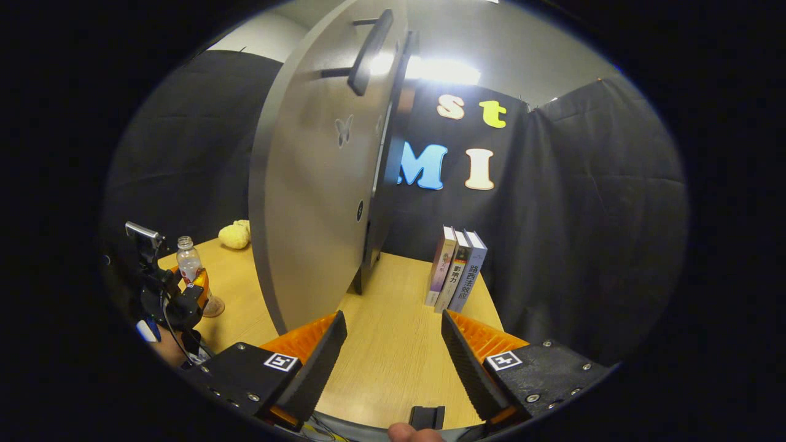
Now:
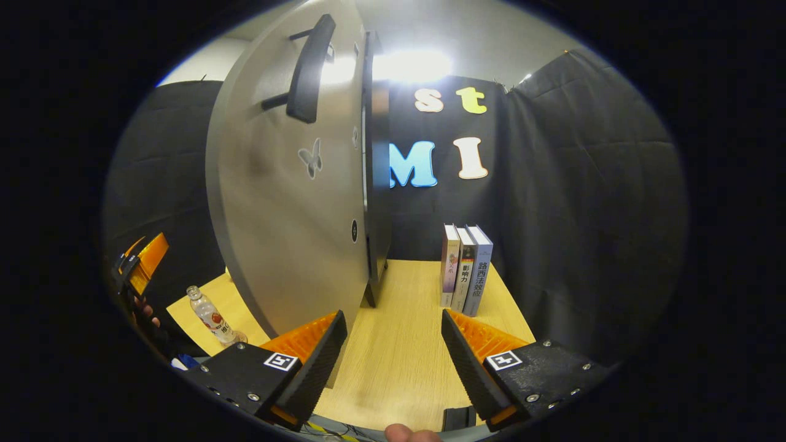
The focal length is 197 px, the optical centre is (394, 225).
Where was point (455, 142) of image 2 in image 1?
[468, 152]
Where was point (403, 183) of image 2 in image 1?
[409, 181]
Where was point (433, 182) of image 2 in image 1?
[439, 185]
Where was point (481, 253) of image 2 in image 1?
[475, 257]
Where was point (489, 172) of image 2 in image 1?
[495, 185]
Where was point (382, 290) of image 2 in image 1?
[370, 280]
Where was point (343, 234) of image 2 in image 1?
[349, 212]
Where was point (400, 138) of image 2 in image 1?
[415, 138]
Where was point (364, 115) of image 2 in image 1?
[390, 109]
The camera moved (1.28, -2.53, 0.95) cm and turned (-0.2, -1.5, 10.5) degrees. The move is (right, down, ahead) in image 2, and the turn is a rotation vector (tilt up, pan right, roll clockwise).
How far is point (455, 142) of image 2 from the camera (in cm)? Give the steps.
Same point in image 1: (468, 152)
Lens distortion: too large to triangulate
Estimated depth: about 91.8 cm
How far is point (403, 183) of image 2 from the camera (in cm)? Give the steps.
Same point in image 1: (409, 181)
Lens distortion: small
Corrected for the turn = (409, 181) rotated by (0.2, 1.5, -10.5) degrees = (406, 178)
Shift in y = 178 - 183 = -5 px, too small to triangulate
Estimated depth: about 92.0 cm
